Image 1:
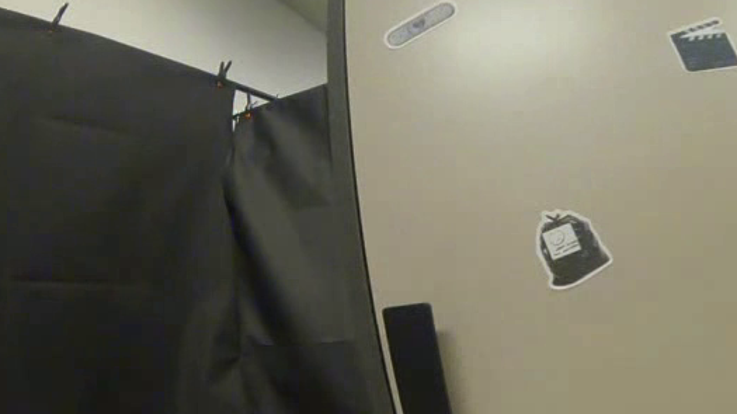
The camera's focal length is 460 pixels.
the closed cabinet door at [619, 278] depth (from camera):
22.9 centimetres
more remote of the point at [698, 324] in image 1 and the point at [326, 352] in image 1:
The point at [326, 352] in image 1
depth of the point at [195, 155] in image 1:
126.4 centimetres
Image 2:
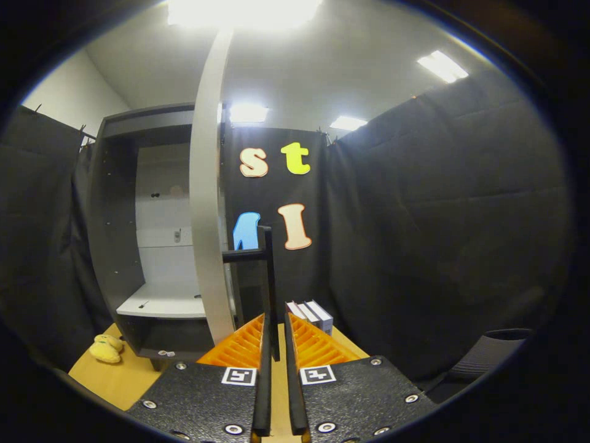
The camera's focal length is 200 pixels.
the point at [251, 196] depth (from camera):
164.1 centimetres
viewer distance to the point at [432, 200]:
77.4 centimetres
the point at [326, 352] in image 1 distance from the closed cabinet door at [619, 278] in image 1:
81.7 centimetres
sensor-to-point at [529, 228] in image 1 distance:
25.8 centimetres
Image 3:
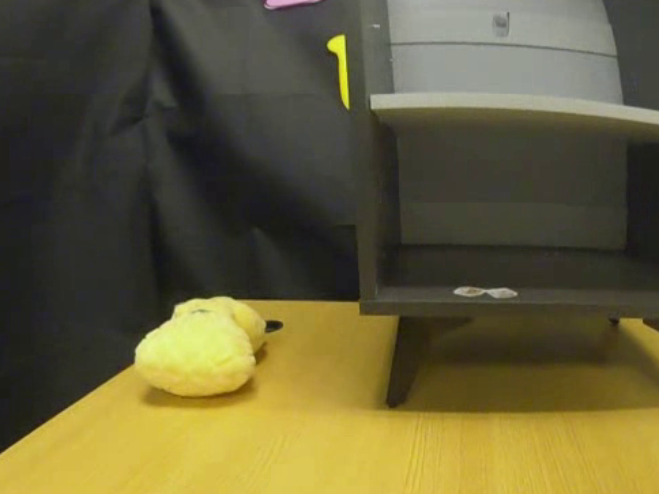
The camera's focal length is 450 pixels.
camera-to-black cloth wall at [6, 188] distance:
70.5 centimetres
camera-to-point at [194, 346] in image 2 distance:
46.3 centimetres
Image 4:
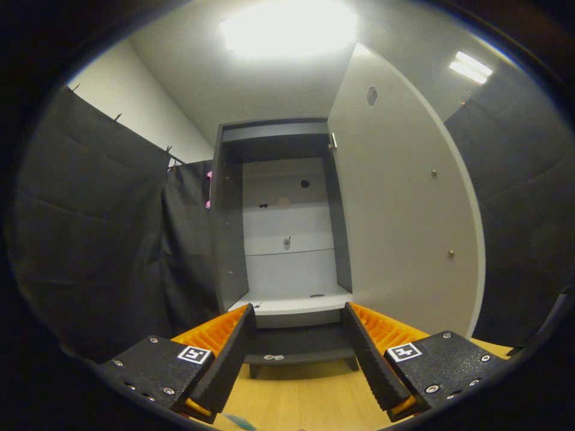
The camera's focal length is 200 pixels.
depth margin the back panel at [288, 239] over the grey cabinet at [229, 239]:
18.1 centimetres
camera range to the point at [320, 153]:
76.2 centimetres
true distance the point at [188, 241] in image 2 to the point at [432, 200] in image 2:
105.2 centimetres
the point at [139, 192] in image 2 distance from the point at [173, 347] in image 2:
64.2 centimetres
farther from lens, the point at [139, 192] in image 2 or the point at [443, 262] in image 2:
The point at [443, 262] in image 2
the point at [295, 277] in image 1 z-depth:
106.2 centimetres
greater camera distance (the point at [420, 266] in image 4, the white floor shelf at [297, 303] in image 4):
The white floor shelf at [297, 303] in image 4
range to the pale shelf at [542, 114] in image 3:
34.5 centimetres
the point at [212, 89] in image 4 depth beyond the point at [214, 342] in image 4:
162.6 centimetres
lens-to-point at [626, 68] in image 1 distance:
25.1 centimetres
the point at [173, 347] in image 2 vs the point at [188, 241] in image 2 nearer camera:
The point at [173, 347] in image 2
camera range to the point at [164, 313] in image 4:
78.2 centimetres
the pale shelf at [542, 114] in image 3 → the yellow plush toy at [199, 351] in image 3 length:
40.6 centimetres
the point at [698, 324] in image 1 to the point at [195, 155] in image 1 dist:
129.1 centimetres
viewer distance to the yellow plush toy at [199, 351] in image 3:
41.7 centimetres
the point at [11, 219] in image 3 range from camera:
71.0 centimetres
